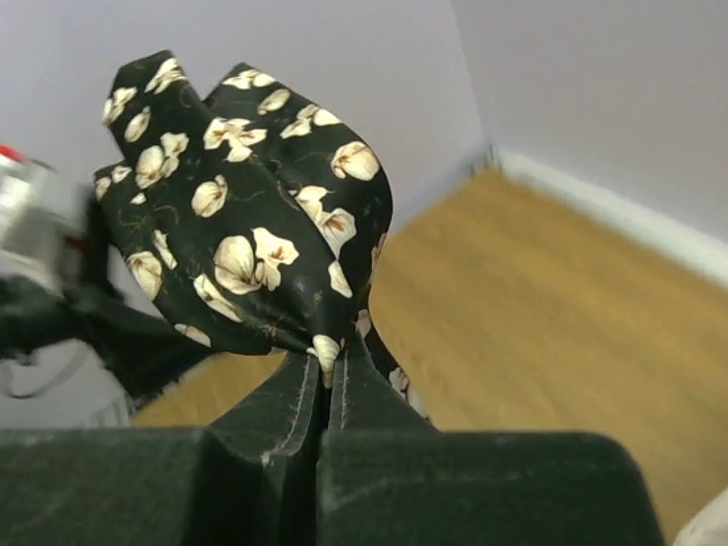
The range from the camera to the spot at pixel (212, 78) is 658mm.
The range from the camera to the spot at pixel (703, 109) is 526mm.
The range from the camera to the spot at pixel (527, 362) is 628mm.
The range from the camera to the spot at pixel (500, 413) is 594mm.
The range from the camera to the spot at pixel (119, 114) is 175mm.
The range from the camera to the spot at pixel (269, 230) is 132mm.
